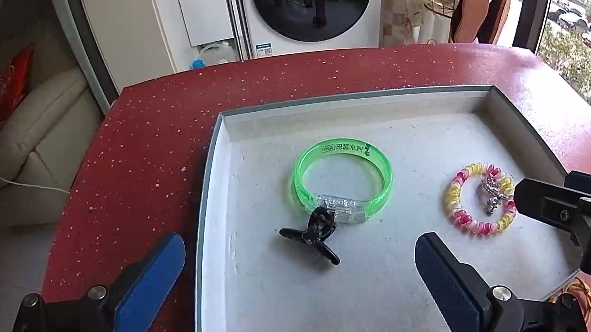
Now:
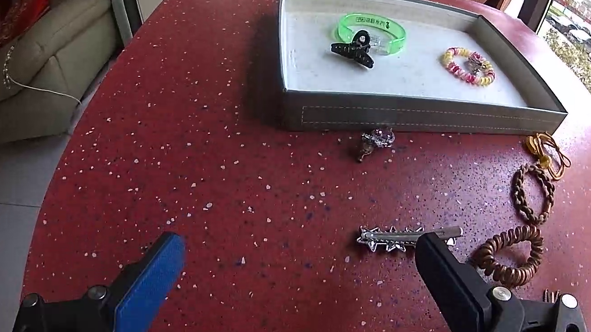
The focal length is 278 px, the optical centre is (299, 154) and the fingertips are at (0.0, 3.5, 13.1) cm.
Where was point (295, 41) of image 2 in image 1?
[237, 210]
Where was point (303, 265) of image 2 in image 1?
out of view
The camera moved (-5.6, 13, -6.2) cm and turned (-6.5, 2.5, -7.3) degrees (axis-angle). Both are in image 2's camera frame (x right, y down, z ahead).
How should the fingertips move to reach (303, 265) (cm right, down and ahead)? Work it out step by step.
Match in image 1: out of view, so can't triangulate
Depth by eye ≈ 13.9 cm
Right of the camera ≈ 0.2 cm
Down from the camera ≈ 5.9 cm
From the fingertips = (right, down, depth) − fingertips = (0.2, 5.9, 13.9) − (0.0, 3.5, 13.1) = (0.2, 2.4, 0.8) cm
Would the fingertips close on that exact spot? no
